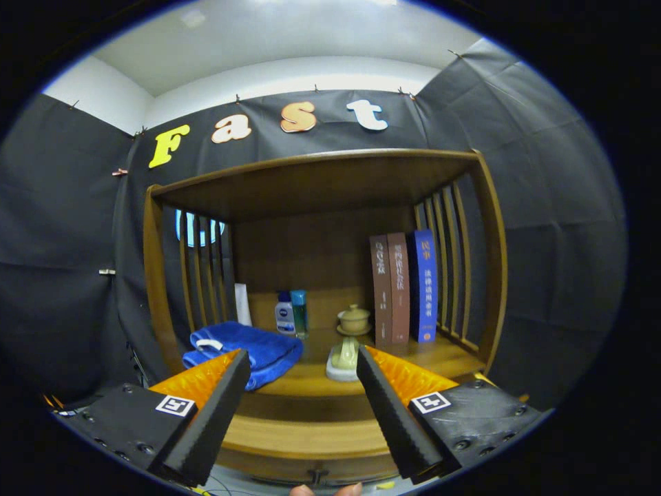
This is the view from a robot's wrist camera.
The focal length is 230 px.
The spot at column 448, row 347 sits 36.5 centimeters from the camera.
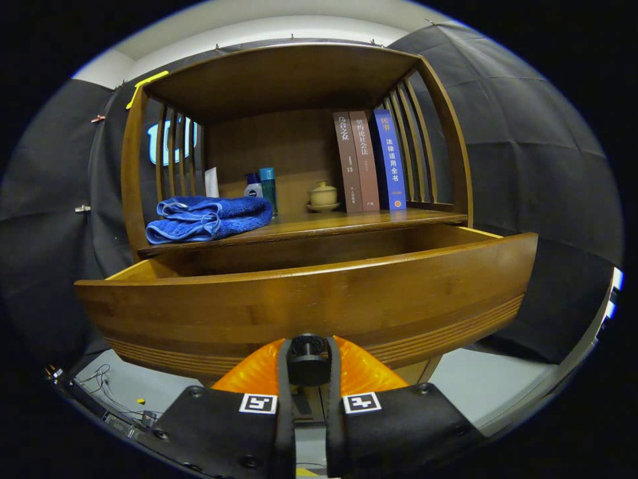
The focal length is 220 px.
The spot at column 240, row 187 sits 58.3 centimeters from the camera.
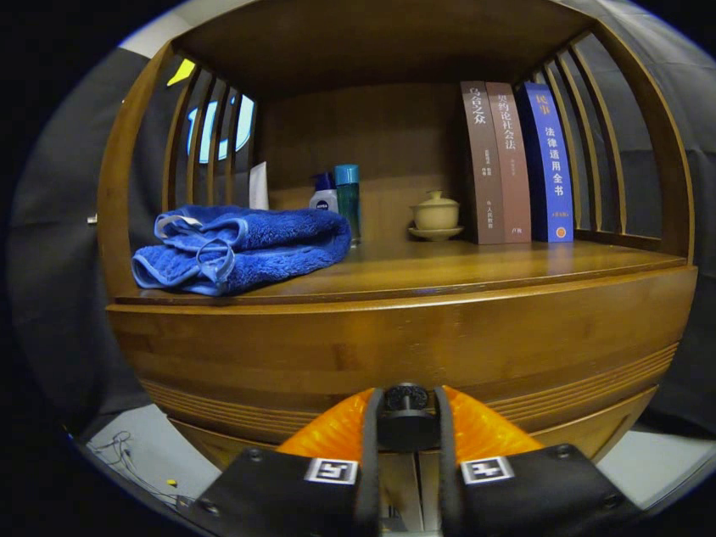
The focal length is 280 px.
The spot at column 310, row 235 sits 25.2 centimeters from the camera.
